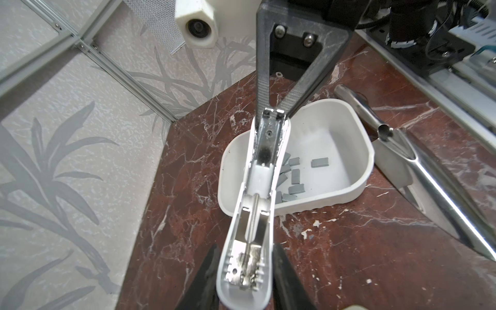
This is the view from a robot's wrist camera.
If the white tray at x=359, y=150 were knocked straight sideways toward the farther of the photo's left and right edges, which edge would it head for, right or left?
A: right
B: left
B
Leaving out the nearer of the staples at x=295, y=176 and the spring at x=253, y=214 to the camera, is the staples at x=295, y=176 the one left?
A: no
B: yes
B
